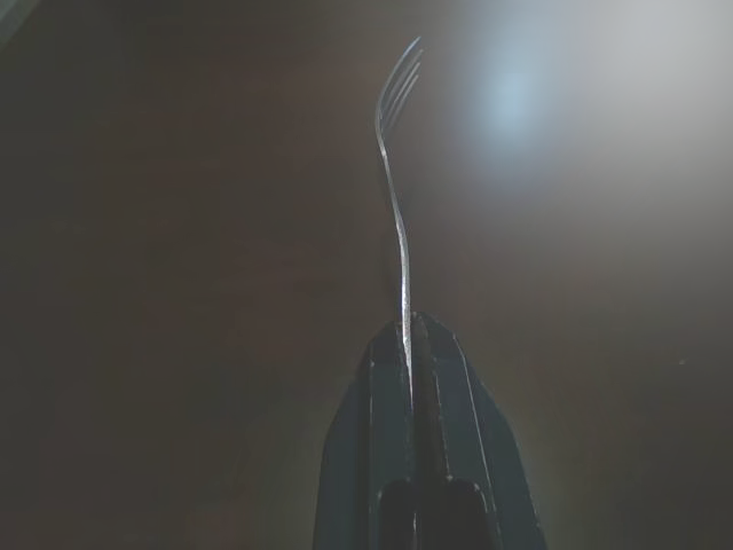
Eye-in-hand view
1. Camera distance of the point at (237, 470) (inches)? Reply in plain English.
I'd estimate 5.3 inches.
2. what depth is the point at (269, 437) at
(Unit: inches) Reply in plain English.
It's roughly 5.5 inches from the lens.
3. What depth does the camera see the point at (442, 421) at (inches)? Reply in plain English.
I'd estimate 2.9 inches.
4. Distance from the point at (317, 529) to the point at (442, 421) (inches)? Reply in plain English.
My estimate is 0.9 inches.
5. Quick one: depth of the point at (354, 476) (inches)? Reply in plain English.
The point at (354, 476) sits about 2.6 inches away.
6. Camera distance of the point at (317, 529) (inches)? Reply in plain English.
Roughly 2.4 inches.
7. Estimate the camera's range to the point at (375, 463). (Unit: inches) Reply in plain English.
Maybe 2.6 inches.
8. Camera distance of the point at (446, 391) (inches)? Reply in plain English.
Estimated at 3.1 inches.
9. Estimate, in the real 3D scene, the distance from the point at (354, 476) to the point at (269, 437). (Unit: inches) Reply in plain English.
Straight line: 3.2 inches.
